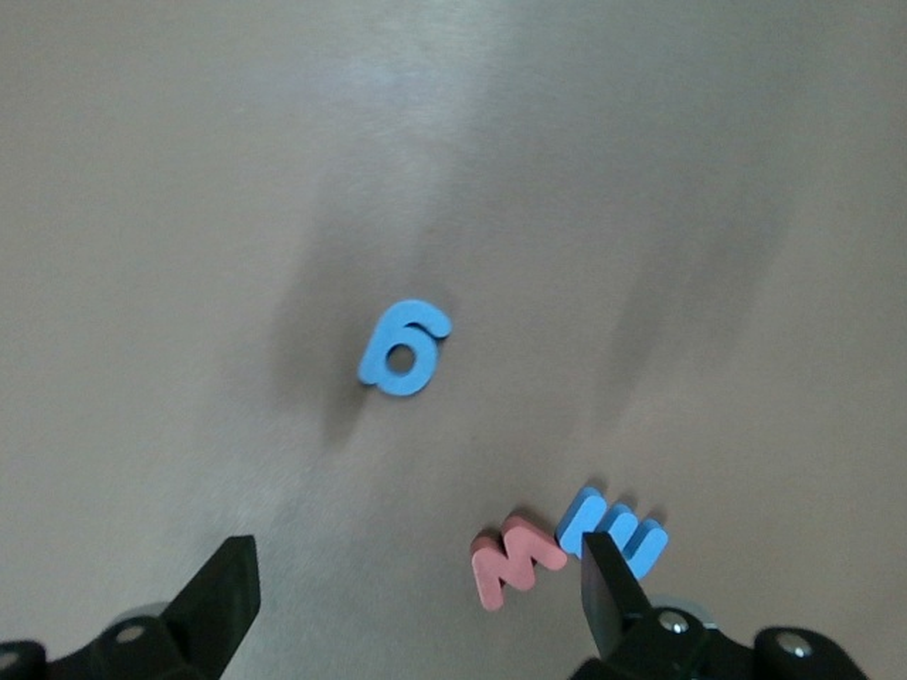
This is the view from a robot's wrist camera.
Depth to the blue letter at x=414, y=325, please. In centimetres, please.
About 18.6 cm.
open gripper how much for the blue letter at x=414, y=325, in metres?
About 0.023 m.
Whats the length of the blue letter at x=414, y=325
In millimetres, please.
About 33 mm.
